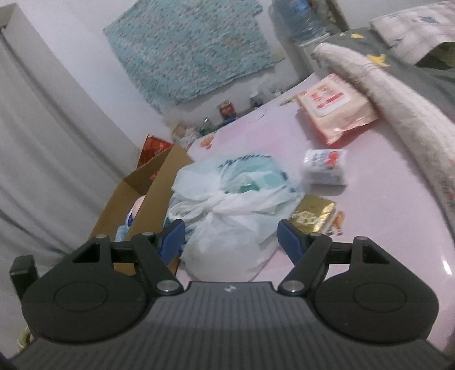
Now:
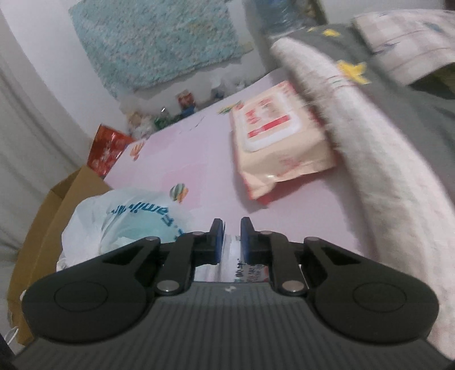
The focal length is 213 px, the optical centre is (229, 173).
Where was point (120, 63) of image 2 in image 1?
[160, 78]
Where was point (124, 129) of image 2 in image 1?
[170, 140]
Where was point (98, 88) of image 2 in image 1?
[140, 100]
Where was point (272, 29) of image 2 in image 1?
[301, 38]
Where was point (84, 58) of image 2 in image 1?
[124, 73]
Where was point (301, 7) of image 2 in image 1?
[323, 14]
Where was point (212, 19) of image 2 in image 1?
[244, 32]
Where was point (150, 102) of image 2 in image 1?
[191, 112]
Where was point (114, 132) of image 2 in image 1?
[161, 142]
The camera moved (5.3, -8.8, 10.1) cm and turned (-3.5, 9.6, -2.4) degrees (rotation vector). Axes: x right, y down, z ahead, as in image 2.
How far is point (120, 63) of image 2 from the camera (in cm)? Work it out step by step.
In image 1: (160, 78)
Lens distortion: too large to triangulate
Estimated depth ≈ 145.9 cm
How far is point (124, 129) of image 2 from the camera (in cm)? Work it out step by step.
In image 1: (170, 140)
Lens distortion: too large to triangulate
Estimated depth ≈ 175.3 cm
